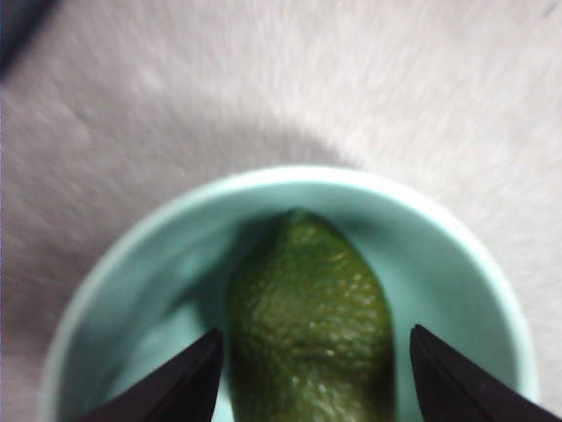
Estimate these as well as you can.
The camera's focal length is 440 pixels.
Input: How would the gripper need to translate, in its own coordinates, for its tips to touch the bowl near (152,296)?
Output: 2 inches to the left, 0 inches up, 1 inch forward
